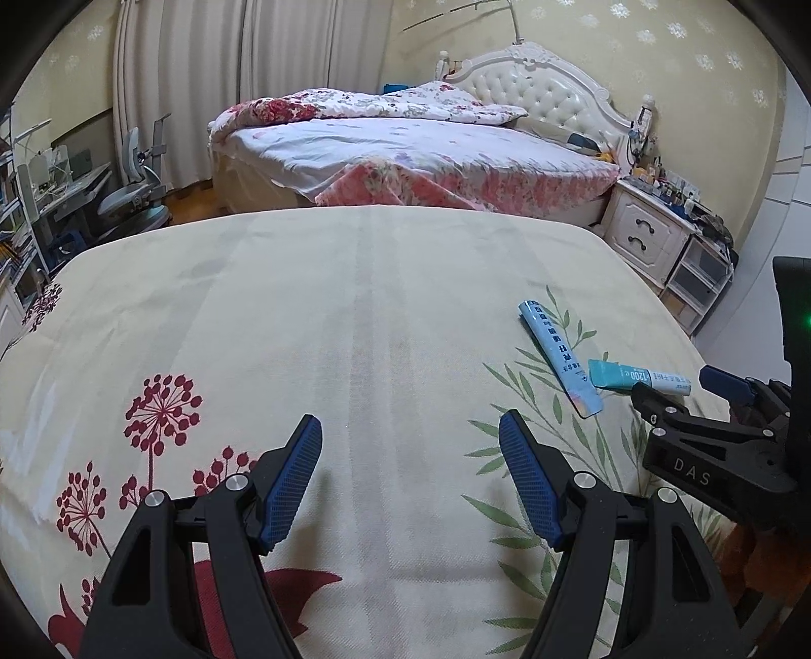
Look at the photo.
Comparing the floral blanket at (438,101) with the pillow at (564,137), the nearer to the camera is the pillow.
